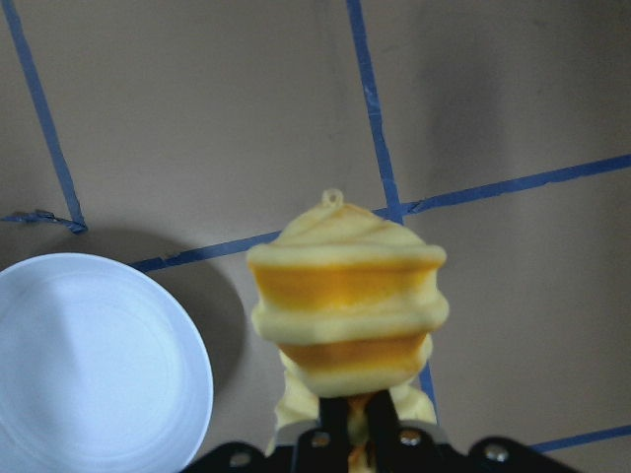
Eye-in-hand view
- farther target (point (x=450, y=57), point (x=455, y=369)): point (x=455, y=369)
- spatial distance point (x=277, y=285) to point (x=450, y=57): 0.27 m
- real distance point (x=455, y=369) to point (x=355, y=433): 0.28 m
- depth reading for point (x=201, y=339): 0.39 m
- direct distance point (x=296, y=250)–point (x=201, y=339): 0.27 m
